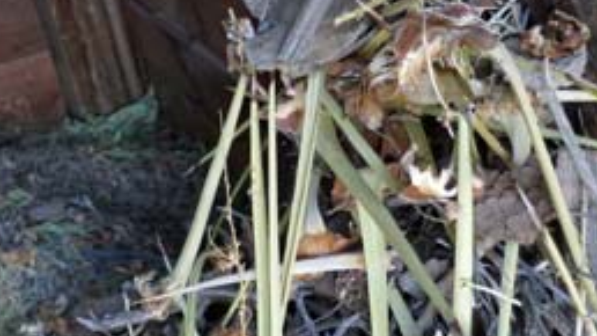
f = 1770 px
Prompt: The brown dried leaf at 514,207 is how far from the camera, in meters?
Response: ~1.44 m

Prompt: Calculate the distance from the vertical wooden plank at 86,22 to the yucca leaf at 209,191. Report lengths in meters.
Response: ~1.21 m

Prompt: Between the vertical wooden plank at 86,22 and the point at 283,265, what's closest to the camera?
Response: the point at 283,265

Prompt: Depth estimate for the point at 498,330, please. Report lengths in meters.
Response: ~1.44 m

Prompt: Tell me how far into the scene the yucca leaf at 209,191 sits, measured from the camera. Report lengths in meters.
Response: ~1.47 m

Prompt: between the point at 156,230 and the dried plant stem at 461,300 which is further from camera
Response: the point at 156,230

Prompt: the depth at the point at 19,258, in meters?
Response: ~2.23 m

